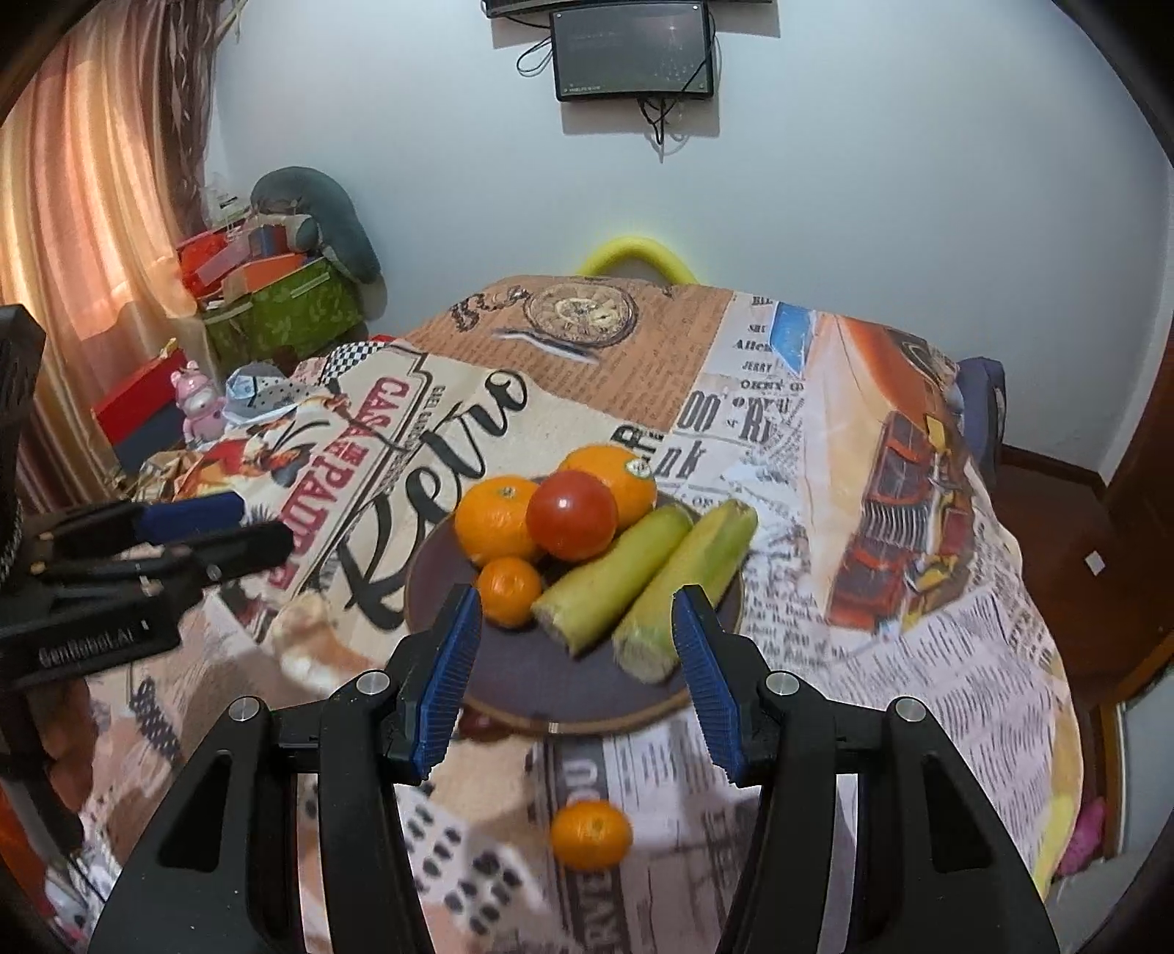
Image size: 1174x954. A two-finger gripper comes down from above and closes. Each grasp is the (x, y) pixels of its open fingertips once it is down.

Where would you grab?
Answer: [[582, 889], [599, 780]]

